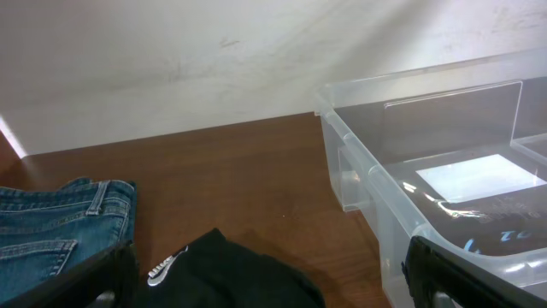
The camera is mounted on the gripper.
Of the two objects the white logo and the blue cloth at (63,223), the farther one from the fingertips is the blue cloth.
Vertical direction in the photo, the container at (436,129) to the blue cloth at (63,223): down.
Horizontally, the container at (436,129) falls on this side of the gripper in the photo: right
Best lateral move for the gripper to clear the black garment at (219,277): right.
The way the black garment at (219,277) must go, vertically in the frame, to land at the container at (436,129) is up.
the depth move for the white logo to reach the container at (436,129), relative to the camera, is farther
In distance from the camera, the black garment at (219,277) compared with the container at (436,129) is closer.
